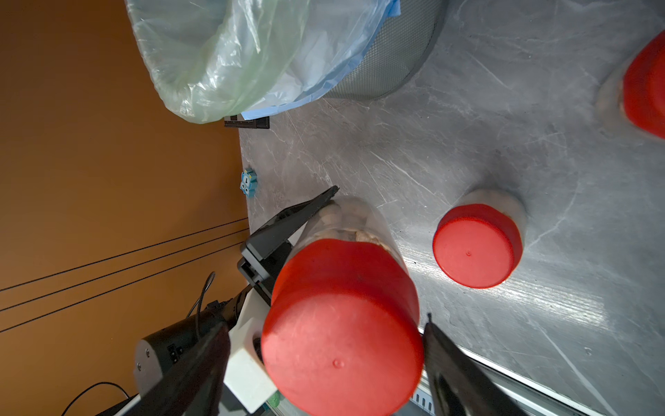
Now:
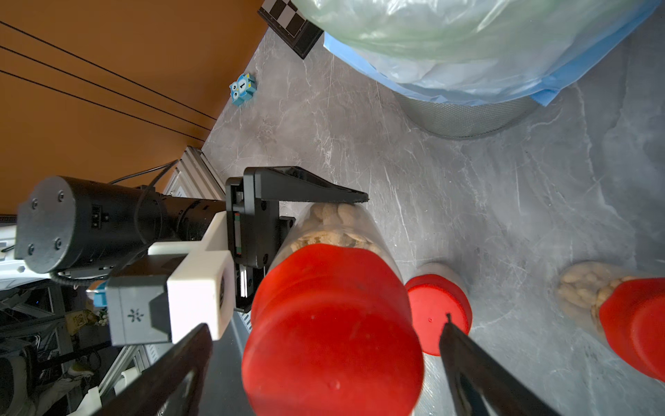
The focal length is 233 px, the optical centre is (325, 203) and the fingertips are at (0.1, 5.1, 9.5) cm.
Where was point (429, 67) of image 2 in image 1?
[290, 77]
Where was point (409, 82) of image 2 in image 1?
[300, 93]
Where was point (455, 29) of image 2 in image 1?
[253, 56]
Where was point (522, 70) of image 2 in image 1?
[356, 12]
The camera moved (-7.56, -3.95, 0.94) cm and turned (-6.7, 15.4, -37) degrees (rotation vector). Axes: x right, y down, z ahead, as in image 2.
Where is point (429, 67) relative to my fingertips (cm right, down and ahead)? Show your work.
Same point in image 1: (290, 77)
Lens distortion: small
Corrected for the turn = (290, 77) rotated by (6.7, -15.4, 37) degrees = (326, 21)
Disparity in x = 326 - 429 = -103 px
Pixels from centre = 326 - 325 = 1 px
Depth = (focal length * move right - pixels from centre * move ahead) / disparity = (233 * (-7.56) - 1 * 0.94) / (-103) = (-1761.48 - 0.94) / (-103) = -1762.42 / (-103) = 17.1 cm
Right of the camera ~ 7.7 cm
Down from the camera ~ -9.3 cm
From the fingertips = (right, down, depth) - fingertips = (7.7, -9.3, 17.1) - (0.1, 5.1, 9.5) = (7.6, -14.4, 7.6) cm
Between the fingers? no
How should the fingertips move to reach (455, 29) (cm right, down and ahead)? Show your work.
Same point in image 1: (253, 56)
Lens distortion: small
Corrected for the turn = (253, 56) rotated by (6.7, -15.4, 37) degrees = (308, -34)
Disparity in x = 308 - 455 = -147 px
Pixels from centre = 308 - 325 = -17 px
Depth = (focal length * move right - pixels from centre * move ahead) / disparity = (233 * (-7.56) - (-17) * 0.94) / (-147) = (-1761.48 - (-15.98)) / (-147) = -1745.5 / (-147) = 11.9 cm
Right of the camera ~ 6.7 cm
Down from the camera ~ -8.3 cm
From the fingertips = (right, down, depth) - fingertips = (6.7, -8.3, 11.9) - (0.1, 5.1, 9.5) = (6.6, -13.4, 2.4) cm
Between the fingers? no
